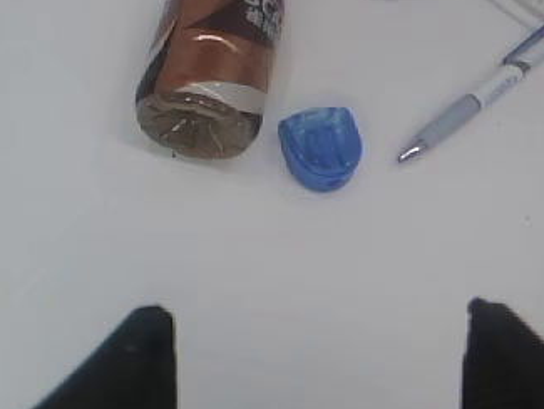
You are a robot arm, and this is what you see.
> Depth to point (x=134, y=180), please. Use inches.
15.5 inches.
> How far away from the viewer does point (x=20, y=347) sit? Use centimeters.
35.9 centimeters.
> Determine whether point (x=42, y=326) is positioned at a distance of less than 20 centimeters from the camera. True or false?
False.
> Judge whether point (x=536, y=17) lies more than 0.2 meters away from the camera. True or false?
True.
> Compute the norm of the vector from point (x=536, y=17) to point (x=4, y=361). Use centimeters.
32.9 centimeters.
